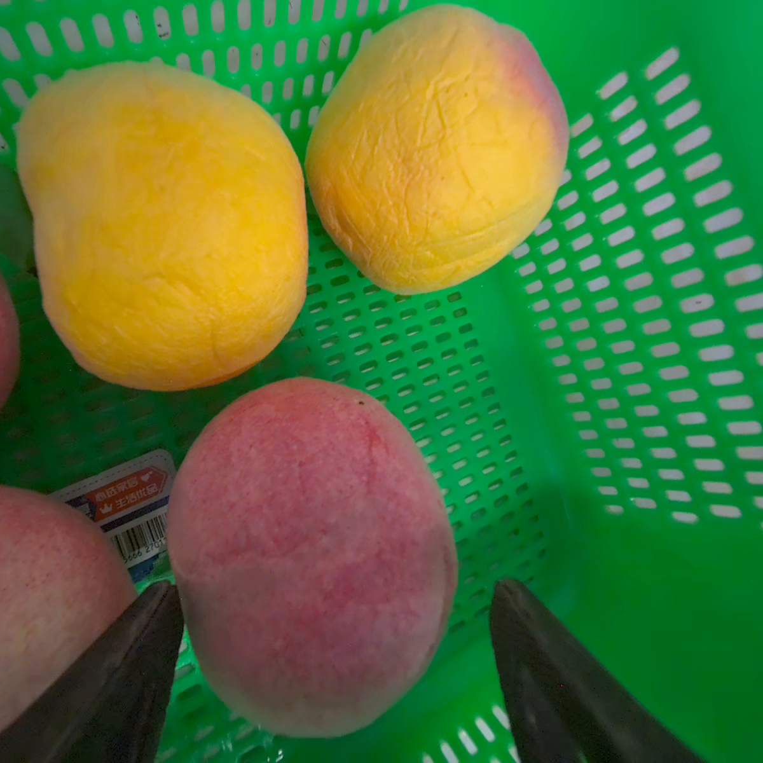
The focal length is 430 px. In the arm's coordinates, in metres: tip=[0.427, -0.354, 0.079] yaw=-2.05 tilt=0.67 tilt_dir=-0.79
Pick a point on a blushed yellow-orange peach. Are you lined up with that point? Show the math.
Blushed yellow-orange peach: at (437, 144)
Spot straight below the gripper: (329, 609)
Offset right in the image ~ 0.025 m
Offset up in the image ~ 0.102 m
Image right, in the arm's axes = (cos(yaw), sin(yaw)) = (cos(-2.05), sin(-2.05)) = (-0.461, -0.887)
Image up, in the arm's axes = (-sin(yaw), cos(yaw)) = (0.887, -0.461)
Move = offset right * image right + offset up * image up = 0.025 * (-0.461, -0.887) + 0.102 * (0.887, -0.461) = (0.079, -0.069) m
Goal = tip + move = (0.427, -0.354) + (0.079, -0.069) = (0.506, -0.423) m
Length of the move = sqrt(0.079**2 + (-0.069)**2) = 0.105 m
Lined up (within 0.02 m)? 0.105 >= 0.02, so no
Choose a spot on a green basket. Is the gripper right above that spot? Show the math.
Green basket: at (662, 398)
Spot straight below the gripper: (329, 609)
Offset right in the image ~ 0.120 m
Offset up in the image ~ 0.048 m
Image right, in the arm's axes = (cos(yaw), sin(yaw)) = (cos(-2.05), sin(-2.05)) = (-0.461, -0.887)
Image up, in the arm's axes = (-sin(yaw), cos(yaw)) = (0.887, -0.461)
Move = offset right * image right + offset up * image up = 0.120 * (-0.461, -0.887) + 0.048 * (0.887, -0.461) = (-0.013, -0.129) m
Goal = tip + move = (0.427, -0.354) + (-0.013, -0.129) = (0.414, -0.483) m
Length of the move = sqrt((-0.013)**2 + (-0.129)**2) = 0.130 m
Lined up (within 0.02 m)? 0.130 >= 0.02, so no
